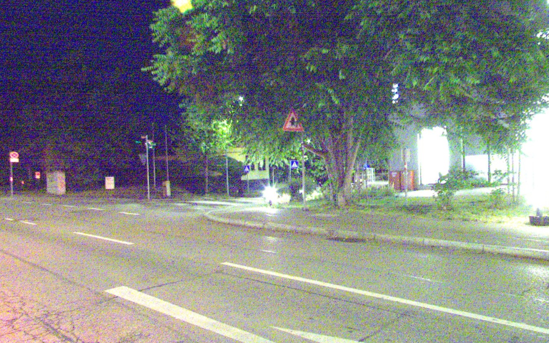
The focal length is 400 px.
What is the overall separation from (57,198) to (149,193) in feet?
23.0

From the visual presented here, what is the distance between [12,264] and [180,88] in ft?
20.0

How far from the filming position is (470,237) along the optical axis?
7181mm

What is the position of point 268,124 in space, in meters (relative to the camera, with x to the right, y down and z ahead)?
(-0.17, -1.44, 12.57)

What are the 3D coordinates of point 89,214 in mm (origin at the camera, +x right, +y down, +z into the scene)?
(-7090, 1615, 16059)

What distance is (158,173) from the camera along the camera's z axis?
145 feet

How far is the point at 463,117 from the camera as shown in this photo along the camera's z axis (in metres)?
10.9

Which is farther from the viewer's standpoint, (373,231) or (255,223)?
(255,223)

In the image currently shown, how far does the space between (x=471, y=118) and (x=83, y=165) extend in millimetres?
29041

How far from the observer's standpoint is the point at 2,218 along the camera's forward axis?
1522 cm

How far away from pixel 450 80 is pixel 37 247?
9174 millimetres

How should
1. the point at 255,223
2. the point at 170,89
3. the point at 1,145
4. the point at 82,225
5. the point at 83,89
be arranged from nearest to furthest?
the point at 255,223 < the point at 170,89 < the point at 82,225 < the point at 83,89 < the point at 1,145

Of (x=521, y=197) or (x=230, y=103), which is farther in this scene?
(x=521, y=197)

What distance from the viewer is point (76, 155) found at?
2972 centimetres

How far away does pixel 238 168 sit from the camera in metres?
40.4

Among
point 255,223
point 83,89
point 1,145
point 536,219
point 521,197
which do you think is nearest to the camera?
point 536,219

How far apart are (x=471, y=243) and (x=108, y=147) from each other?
2845cm

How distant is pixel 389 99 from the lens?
10.3 meters

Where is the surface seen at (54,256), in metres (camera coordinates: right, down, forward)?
(-3.96, 1.51, 7.57)

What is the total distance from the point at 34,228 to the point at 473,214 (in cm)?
1213

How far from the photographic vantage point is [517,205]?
449 inches

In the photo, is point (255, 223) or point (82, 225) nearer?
point (255, 223)

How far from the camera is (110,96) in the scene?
1206 inches
